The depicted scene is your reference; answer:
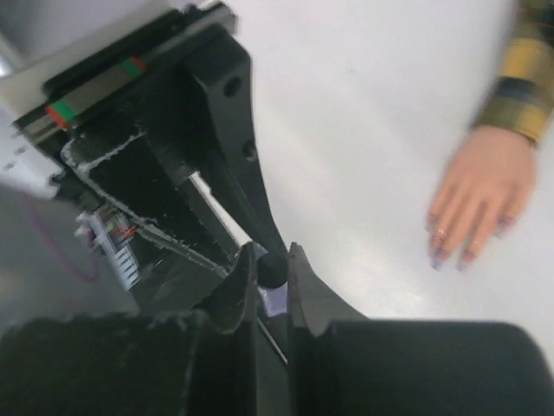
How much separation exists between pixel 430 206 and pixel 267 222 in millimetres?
292

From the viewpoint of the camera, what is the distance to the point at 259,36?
53.2cm

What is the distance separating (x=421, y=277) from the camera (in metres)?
0.385

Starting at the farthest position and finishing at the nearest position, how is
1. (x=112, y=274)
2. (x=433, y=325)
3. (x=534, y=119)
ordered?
(x=112, y=274), (x=534, y=119), (x=433, y=325)

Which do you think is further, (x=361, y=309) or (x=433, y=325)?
(x=361, y=309)

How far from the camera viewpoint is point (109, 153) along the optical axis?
0.099 meters

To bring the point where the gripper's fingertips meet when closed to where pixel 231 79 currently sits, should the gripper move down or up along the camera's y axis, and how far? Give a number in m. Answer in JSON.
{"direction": "up", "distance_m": 0.063}

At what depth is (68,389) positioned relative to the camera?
0.030 meters

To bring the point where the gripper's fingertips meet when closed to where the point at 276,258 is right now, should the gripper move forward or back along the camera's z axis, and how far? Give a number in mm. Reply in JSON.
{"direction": "forward", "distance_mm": 20}

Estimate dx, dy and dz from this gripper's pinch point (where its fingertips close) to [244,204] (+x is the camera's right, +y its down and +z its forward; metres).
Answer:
(-0.014, -0.021, 0.006)

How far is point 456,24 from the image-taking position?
453mm

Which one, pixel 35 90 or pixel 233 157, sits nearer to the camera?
pixel 35 90

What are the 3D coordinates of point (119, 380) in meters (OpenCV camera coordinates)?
(-0.014, 0.015, 0.031)

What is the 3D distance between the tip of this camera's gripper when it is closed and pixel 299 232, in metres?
0.286

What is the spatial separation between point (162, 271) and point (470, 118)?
44.5 centimetres

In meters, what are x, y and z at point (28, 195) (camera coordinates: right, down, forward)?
(-0.415, -0.028, 0.555)

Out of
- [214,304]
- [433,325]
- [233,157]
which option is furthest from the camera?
[233,157]

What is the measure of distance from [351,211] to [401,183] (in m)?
0.071

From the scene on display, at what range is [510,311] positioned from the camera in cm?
35.5

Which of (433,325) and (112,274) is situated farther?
(112,274)

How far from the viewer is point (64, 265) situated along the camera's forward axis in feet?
1.643

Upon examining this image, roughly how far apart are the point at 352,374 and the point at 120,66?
0.356 ft

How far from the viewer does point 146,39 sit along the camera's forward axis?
0.110 meters

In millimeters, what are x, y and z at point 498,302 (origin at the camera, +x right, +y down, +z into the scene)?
(237, 97, 360)

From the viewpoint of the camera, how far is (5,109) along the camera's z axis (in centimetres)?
9.5

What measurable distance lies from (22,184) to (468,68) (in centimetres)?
54.8

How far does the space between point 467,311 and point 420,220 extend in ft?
0.364
